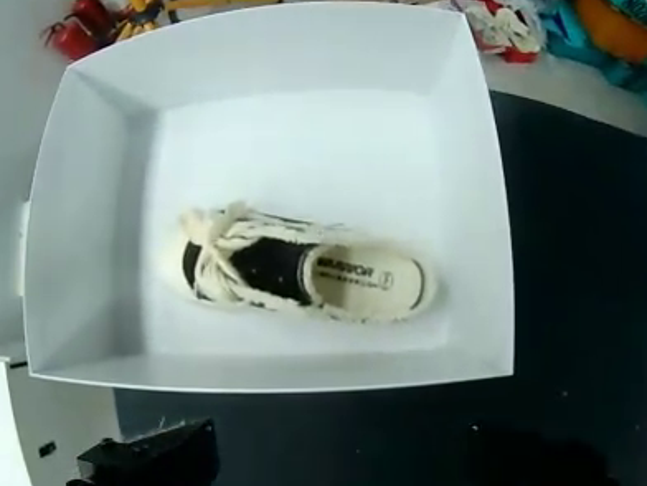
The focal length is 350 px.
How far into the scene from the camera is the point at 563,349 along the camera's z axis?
320 mm

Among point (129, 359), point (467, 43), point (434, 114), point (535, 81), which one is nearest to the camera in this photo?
point (467, 43)

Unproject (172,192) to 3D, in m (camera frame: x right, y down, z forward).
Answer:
(-0.168, -0.061, 0.364)

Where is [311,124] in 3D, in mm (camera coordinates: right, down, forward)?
(-14, -131, 370)

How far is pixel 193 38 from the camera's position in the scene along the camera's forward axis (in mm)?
273

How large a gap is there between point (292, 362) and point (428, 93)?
12.92 inches

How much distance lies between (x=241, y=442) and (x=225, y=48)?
0.399 m

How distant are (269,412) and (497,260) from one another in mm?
259

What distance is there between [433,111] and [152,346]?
40.4cm

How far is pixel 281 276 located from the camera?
0.272 metres

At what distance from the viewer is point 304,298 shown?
267 mm

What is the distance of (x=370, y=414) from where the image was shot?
12.49 inches

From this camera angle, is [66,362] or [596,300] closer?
[66,362]

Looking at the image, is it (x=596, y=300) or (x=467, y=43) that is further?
(x=596, y=300)

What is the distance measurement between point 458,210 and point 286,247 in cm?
15.5

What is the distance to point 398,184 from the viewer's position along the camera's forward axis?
35.5 centimetres

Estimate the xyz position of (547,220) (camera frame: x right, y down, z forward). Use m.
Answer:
(0.257, -0.036, 0.346)

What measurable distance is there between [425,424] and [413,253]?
17.7 cm

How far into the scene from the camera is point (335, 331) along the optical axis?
1.094ft

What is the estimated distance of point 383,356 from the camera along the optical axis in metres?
0.312

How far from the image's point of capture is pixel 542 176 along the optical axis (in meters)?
0.355

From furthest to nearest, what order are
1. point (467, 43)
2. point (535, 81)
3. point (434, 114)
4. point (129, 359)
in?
1. point (535, 81)
2. point (434, 114)
3. point (129, 359)
4. point (467, 43)

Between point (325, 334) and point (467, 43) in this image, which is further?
point (325, 334)
